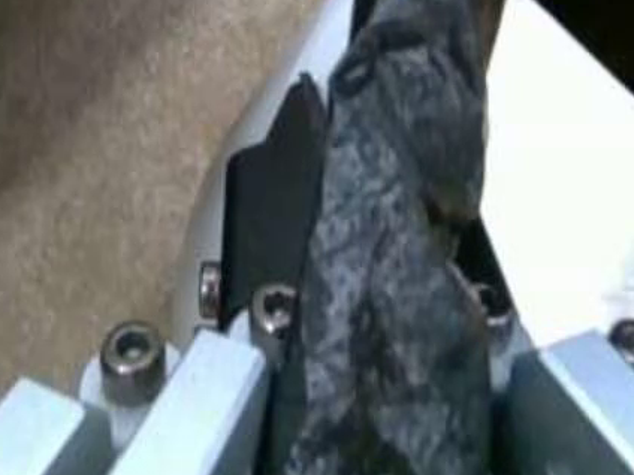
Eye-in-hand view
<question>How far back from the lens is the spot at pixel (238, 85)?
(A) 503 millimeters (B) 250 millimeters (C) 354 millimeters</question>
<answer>A</answer>
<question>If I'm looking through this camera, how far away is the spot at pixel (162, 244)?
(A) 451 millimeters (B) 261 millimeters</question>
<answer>A</answer>
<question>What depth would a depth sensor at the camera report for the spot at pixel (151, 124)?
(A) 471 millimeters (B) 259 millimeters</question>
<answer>A</answer>
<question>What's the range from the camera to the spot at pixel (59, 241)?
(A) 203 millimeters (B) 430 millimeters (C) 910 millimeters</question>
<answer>B</answer>
